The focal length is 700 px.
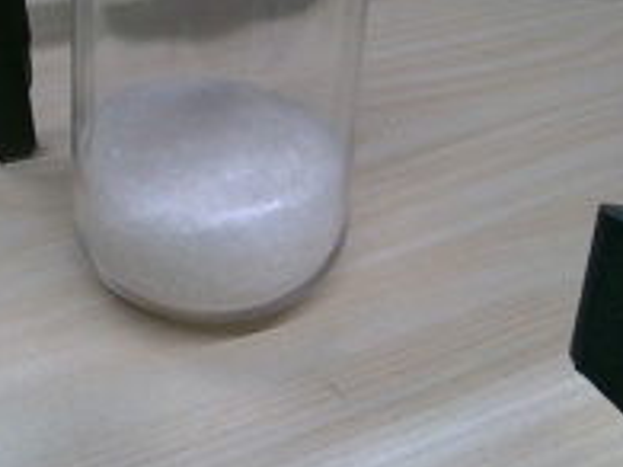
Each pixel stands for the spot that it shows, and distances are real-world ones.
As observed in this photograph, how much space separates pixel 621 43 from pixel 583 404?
190 mm

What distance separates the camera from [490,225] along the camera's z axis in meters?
0.203

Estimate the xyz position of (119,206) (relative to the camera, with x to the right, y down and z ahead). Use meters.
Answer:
(-0.040, -0.006, 0.141)

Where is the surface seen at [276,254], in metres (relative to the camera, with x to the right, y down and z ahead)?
(-0.008, 0.004, 0.151)

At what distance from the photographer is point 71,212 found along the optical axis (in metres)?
0.185

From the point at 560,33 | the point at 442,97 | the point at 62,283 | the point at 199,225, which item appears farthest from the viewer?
the point at 560,33

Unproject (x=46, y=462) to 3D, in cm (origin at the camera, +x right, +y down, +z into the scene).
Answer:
(-5.2, 4.5, 13.2)

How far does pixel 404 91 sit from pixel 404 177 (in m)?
0.051

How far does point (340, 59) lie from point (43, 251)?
0.309ft

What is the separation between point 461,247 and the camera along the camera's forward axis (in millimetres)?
194

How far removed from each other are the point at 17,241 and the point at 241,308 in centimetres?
6.6

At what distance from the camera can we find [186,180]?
13.4 centimetres

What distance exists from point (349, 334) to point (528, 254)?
5.9cm

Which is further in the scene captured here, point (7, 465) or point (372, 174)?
point (372, 174)

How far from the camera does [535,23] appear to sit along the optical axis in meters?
0.305

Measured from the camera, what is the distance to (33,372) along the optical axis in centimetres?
14.6

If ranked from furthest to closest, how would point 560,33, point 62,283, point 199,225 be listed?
point 560,33, point 62,283, point 199,225

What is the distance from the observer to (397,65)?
267mm

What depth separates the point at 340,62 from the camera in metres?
0.131

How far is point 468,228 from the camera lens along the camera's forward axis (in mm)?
201

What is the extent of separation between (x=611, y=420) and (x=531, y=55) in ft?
0.543

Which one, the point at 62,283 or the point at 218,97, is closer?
the point at 218,97

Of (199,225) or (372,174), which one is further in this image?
(372,174)
